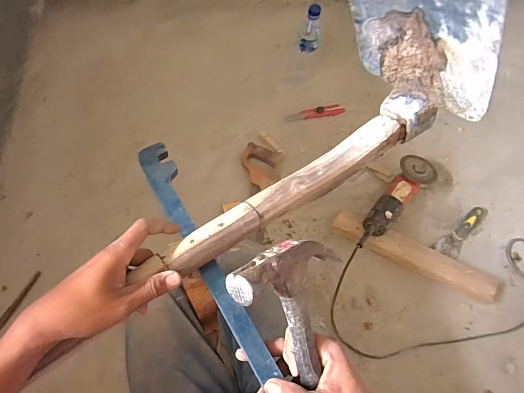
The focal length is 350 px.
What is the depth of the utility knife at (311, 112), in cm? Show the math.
Opposite edges: (285, 117), (345, 108)
Physical size across the view ~ 18.5 cm
Size in pixels = sqrt((345 - 285)**2 + (117 - 108)**2) = 61 px
Distance from the camera = focal length * physical size / size in pixels = 350 * 18.5 / 61 = 106.1 cm
